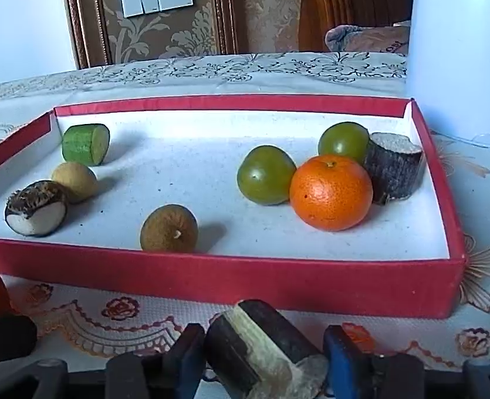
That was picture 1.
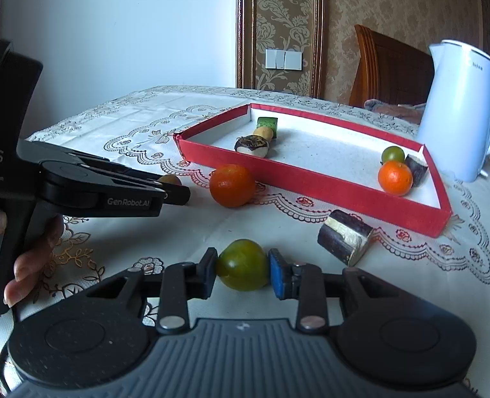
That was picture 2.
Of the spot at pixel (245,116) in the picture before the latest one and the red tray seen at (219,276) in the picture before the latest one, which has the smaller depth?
red tray seen at (219,276) in the picture before the latest one

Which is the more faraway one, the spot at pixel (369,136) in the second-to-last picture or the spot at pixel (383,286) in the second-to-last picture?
spot at pixel (369,136) in the second-to-last picture

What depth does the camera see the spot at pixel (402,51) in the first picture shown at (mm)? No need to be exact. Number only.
948

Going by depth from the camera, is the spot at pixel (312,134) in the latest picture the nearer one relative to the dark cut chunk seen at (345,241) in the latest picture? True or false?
false

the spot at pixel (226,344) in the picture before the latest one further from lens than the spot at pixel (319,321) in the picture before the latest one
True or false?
false

